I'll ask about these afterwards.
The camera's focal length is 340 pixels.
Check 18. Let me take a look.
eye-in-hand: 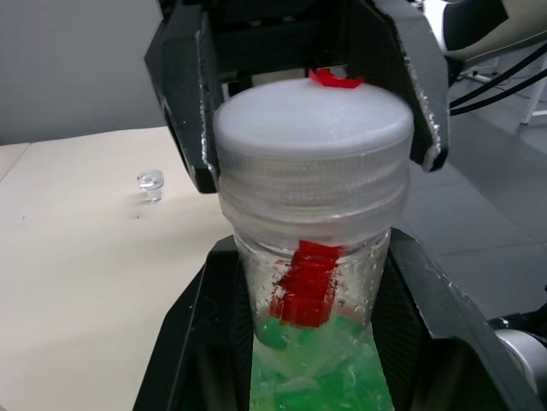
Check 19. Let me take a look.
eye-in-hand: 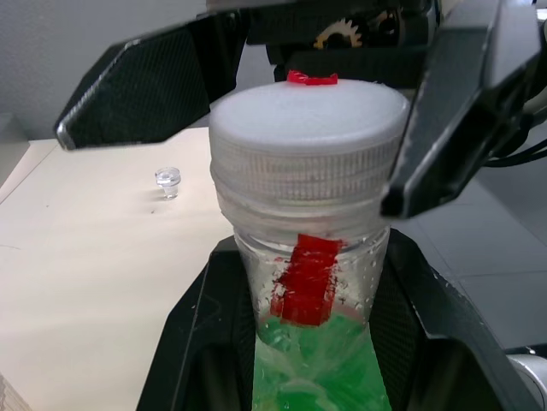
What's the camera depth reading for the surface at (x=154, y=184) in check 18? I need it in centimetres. Depth: 38.0 cm.
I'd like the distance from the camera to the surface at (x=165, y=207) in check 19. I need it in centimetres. Maybe 38.0 cm.
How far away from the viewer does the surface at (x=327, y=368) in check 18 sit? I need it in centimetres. Estimated at 7.8 cm.
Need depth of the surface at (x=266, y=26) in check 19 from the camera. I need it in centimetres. It's about 10.2 cm away.
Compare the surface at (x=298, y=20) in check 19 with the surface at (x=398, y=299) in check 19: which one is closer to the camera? Should be the surface at (x=398, y=299) in check 19.
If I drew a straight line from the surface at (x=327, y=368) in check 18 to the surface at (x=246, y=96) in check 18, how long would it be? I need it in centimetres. 6.3 cm or so.
